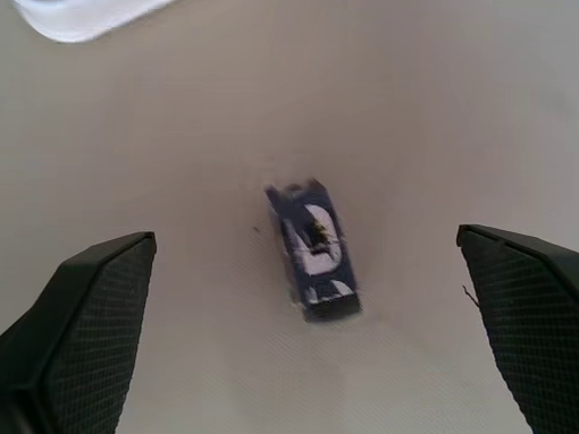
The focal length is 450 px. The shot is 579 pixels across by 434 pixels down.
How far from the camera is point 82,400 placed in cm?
6.3

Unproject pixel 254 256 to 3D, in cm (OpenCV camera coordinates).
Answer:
(-0.9, 1.0, 11.7)

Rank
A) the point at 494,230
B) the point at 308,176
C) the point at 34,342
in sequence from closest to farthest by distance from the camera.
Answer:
the point at 34,342 → the point at 494,230 → the point at 308,176

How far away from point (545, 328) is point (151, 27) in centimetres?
13.5

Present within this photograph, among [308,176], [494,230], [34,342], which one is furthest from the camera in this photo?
[308,176]

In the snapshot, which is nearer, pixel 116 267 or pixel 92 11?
pixel 116 267

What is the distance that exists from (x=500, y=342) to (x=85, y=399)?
73 millimetres

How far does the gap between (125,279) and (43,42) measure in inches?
4.01

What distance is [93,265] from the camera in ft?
0.237

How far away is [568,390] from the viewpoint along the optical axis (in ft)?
0.225

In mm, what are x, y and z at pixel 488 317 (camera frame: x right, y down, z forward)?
(40, 20, 91)

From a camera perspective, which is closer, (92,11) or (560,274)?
(560,274)

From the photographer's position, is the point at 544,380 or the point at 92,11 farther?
the point at 92,11

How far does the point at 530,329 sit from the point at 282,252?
60 mm

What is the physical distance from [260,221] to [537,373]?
0.232ft

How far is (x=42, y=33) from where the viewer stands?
0.137m

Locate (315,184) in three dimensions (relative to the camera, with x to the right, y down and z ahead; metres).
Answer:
(0.007, -0.009, 0.122)

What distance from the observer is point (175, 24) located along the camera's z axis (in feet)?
0.463

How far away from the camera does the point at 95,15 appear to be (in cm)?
13.4

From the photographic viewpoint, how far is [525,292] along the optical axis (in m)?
0.079

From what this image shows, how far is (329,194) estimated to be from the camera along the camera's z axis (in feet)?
0.397

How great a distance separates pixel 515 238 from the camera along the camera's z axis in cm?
8.7

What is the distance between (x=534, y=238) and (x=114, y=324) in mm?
78
